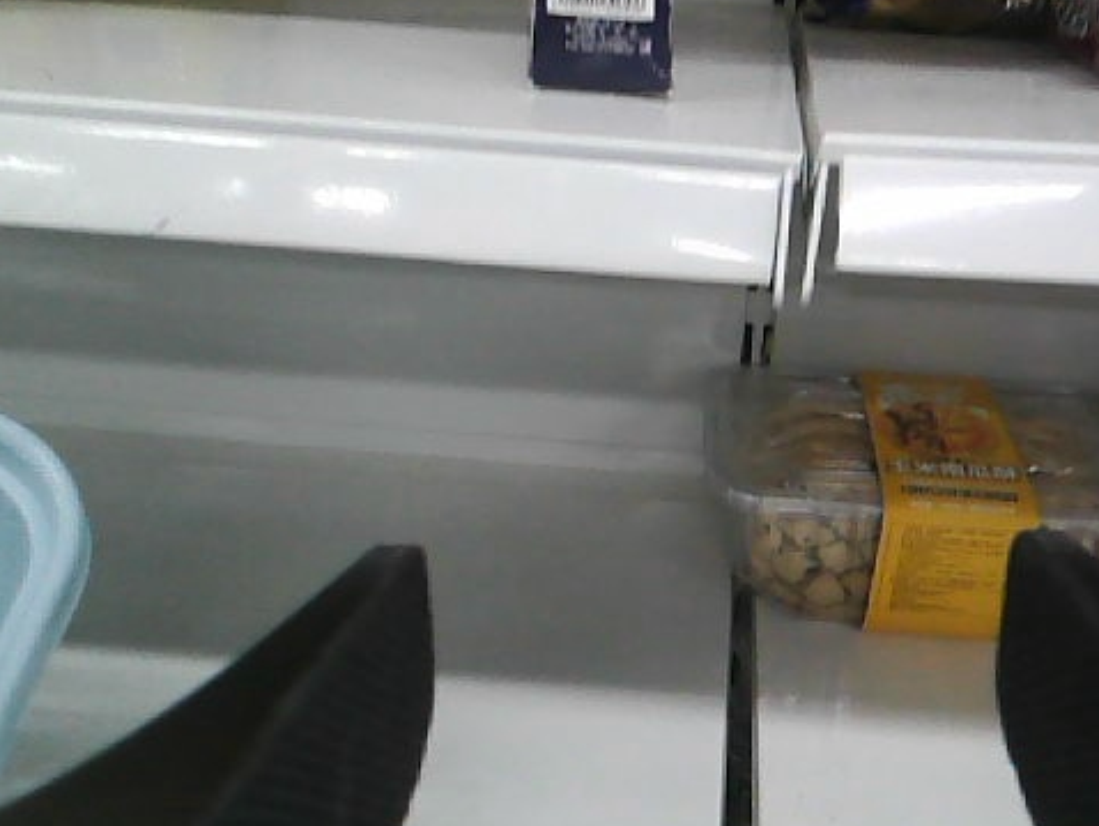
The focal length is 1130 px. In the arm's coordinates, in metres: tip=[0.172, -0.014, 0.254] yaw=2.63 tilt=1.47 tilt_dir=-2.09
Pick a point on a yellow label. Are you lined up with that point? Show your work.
Yellow label: at (925, 505)
Going straight down, the gripper lands: below the picture
Error right in the picture ≈ 0.118 m
Error up in the picture ≈ 0.346 m
Picture right, in the arm's axes = (cos(yaw), sin(yaw)) = (cos(2.63), sin(2.63)) = (-0.872, 0.490)
Picture up, in the arm's axes = (-sin(yaw), cos(yaw)) = (-0.490, -0.872)
Move = error right · picture right + error up · picture up = 0.118 · (-0.872, 0.490) + 0.346 · (-0.490, -0.872) = (-0.272, -0.244) m
Target = tip + move = (0.172, -0.014) + (-0.272, -0.244) = (-0.100, -0.258) m
Length of the move = √((-0.272)² + (-0.244)²) = 0.365 m
Lined up (within 0.02 m)? 0.365 ≥ 0.02, so no
